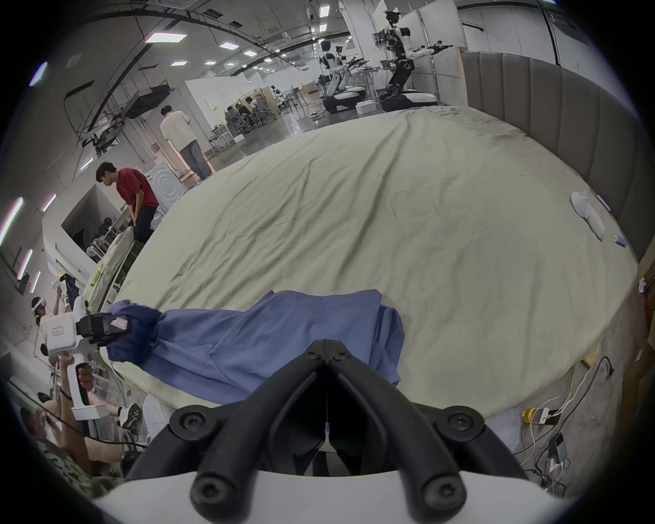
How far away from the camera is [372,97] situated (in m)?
2.83

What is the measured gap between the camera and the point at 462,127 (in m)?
0.48

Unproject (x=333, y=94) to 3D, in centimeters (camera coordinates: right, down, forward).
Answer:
(11.0, -326.9, 285.7)

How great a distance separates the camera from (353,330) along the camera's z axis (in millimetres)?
194

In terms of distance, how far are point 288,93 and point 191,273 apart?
7.69 m

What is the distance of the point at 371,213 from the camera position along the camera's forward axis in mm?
329

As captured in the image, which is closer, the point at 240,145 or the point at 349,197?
the point at 349,197

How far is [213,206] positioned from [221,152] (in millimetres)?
6061

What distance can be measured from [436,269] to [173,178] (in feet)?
11.11

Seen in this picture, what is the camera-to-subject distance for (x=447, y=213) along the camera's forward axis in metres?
0.28

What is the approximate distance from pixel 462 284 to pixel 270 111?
24.813ft

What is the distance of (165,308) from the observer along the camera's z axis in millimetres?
357

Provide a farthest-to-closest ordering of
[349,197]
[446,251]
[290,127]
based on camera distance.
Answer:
[290,127]
[349,197]
[446,251]

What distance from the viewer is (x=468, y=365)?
150mm

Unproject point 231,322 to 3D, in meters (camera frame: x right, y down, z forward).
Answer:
(-0.140, 0.087, 0.253)

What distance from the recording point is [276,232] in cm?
37.9

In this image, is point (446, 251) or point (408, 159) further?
point (408, 159)

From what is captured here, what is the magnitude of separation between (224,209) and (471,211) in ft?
2.15

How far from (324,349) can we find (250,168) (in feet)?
2.88

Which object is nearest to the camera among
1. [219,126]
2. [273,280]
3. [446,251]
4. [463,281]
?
[463,281]

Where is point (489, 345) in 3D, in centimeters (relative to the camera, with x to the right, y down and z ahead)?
(17.8, 9.1, 15.2)

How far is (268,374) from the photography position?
169 mm

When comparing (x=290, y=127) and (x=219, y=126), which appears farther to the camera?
(x=219, y=126)
